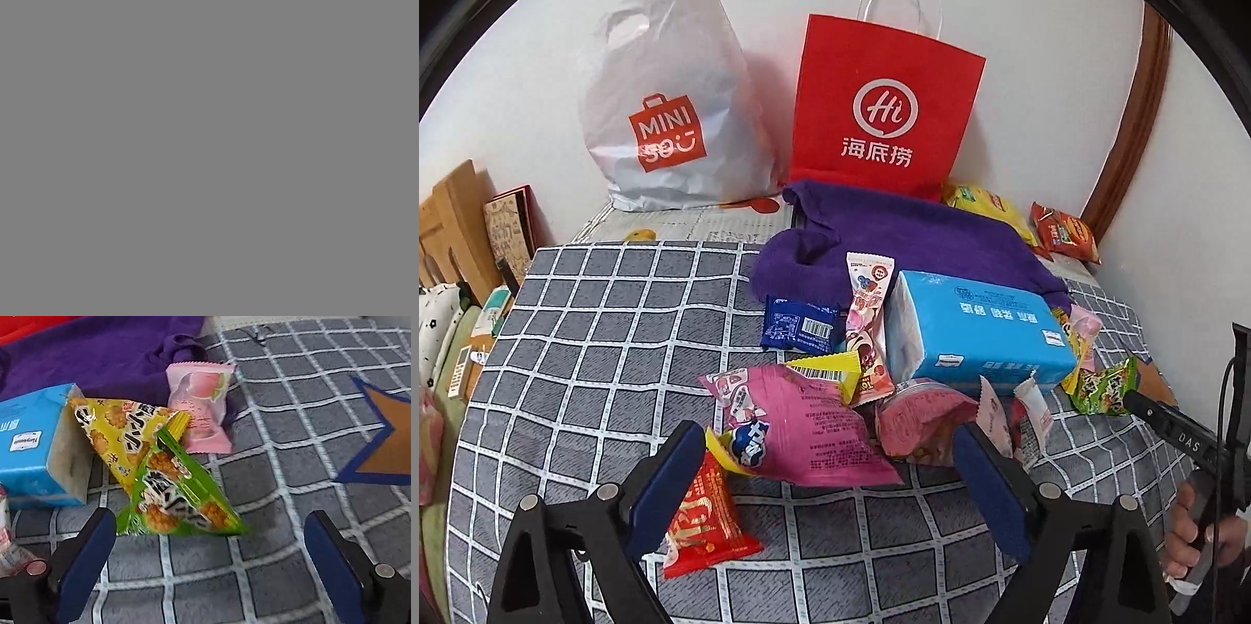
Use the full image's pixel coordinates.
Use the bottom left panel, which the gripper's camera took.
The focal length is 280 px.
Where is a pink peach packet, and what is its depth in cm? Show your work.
Location: (199, 397)
Opposite edges: (198, 452), (200, 362)
Span in pixels = √((200 - 198)² + (452 - 362)²) = 90 px
Real span ≈ 6.7 cm
Depth = focal length × real span / span in pixels = 280 × 6.7 / 90 = 20.8 cm
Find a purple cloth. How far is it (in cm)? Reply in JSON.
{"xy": [96, 352], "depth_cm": 33.3}
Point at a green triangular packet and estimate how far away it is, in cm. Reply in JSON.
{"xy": [177, 497], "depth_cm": 14.5}
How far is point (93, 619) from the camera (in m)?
0.126
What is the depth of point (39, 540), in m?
0.170
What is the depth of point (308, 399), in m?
0.232
